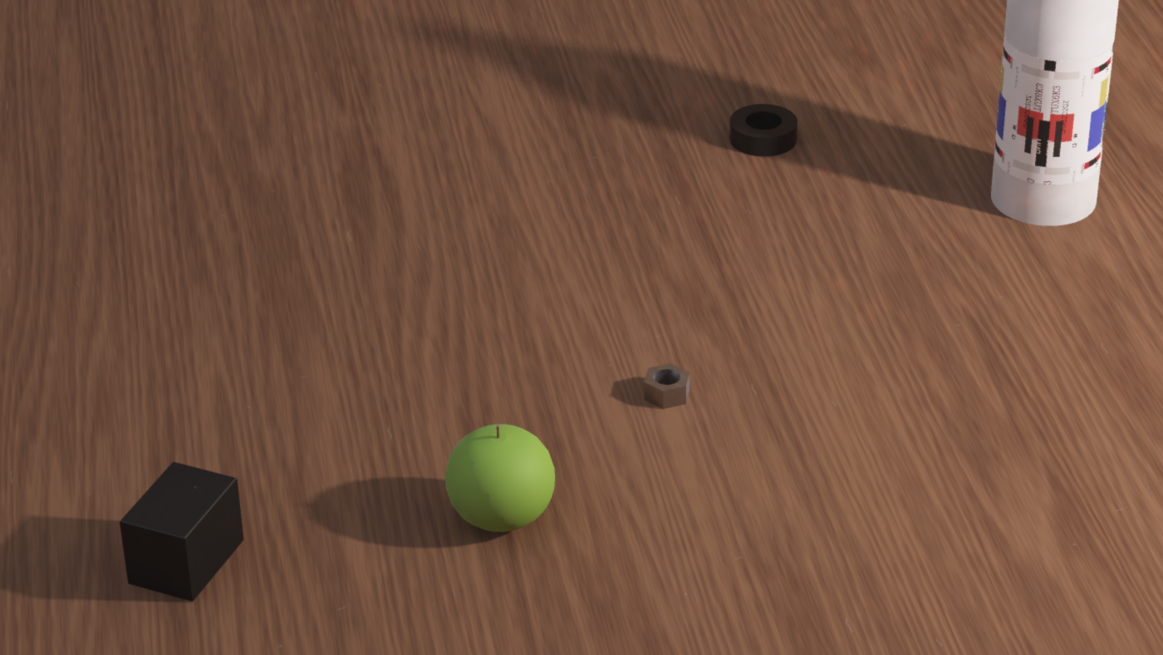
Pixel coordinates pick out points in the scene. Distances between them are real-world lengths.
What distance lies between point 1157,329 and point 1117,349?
4.4cm

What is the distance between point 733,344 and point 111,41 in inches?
29.83

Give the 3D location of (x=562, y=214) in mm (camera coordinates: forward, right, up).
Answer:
(2267, -16, 95)

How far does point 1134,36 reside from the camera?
8.238 feet

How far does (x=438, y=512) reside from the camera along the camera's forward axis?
6.353 feet

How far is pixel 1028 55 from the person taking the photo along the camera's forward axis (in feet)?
7.10

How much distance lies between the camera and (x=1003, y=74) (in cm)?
220.5

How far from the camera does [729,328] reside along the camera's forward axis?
2.12 m

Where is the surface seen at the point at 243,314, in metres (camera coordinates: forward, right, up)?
(2.150, -0.269, 0.010)

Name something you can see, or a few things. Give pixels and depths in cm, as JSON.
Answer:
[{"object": "box", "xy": [182, 531], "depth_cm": 183.1}]

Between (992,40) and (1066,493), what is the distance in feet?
2.25

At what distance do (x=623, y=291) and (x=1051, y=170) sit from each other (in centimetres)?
36.8

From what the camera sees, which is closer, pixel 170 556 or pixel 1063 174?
pixel 170 556

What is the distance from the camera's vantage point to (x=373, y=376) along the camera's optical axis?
2.08m

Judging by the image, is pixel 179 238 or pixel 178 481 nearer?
pixel 178 481

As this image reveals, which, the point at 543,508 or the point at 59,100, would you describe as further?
the point at 59,100

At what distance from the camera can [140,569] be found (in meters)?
1.86

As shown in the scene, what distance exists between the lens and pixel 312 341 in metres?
2.12
